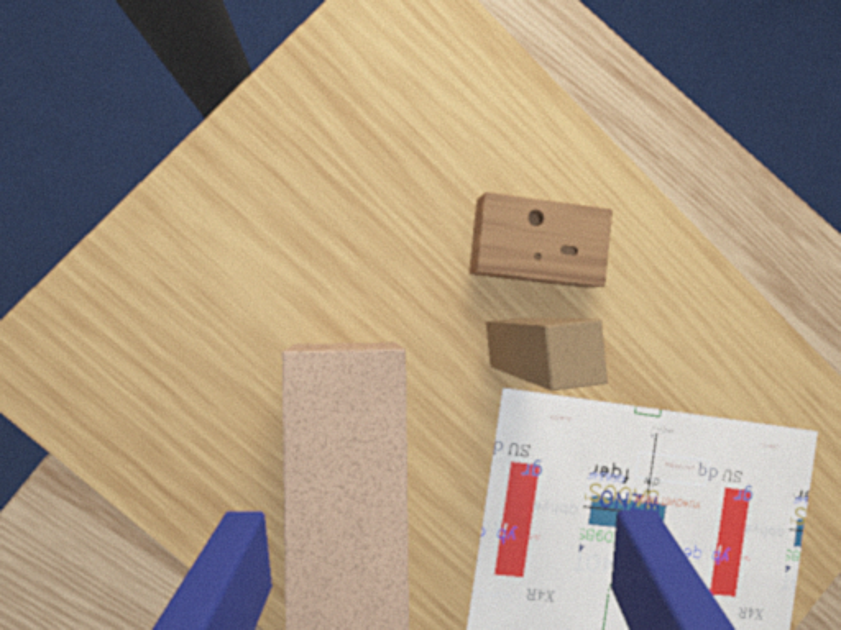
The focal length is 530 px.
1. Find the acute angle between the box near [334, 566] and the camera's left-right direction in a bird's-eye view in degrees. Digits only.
89
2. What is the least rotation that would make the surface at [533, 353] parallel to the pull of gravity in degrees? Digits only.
0
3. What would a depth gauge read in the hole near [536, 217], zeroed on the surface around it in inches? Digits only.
0.4
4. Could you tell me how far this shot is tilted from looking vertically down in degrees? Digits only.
7
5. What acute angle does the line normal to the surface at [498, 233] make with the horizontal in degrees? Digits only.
90
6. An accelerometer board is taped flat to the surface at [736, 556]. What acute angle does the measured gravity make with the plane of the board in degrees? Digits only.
90
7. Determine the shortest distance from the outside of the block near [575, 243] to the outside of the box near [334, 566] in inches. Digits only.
2.3
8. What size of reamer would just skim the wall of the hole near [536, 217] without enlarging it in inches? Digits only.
0.4
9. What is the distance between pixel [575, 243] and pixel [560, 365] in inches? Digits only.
4.1
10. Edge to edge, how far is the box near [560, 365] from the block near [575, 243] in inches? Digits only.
0.8
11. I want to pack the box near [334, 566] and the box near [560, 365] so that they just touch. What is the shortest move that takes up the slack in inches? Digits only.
2.1
